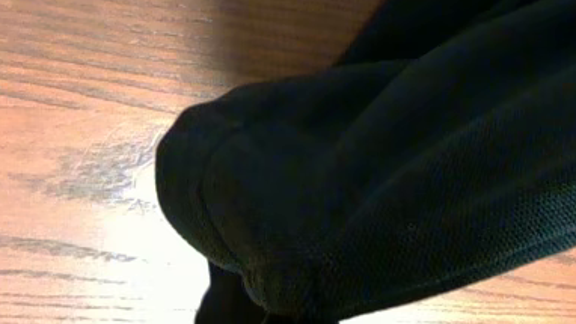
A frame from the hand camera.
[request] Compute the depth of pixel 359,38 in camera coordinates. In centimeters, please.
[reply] Pixel 359,38 sits about 25.4 cm away.
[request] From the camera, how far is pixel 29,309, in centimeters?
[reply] Close to 26.2 cm.
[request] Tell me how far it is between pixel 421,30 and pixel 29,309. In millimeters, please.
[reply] Roughly 254 mm.
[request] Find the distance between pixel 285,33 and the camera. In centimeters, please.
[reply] The depth is 25.2 cm.
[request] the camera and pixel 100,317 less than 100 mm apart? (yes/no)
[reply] no
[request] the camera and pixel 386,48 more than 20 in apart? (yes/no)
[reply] no
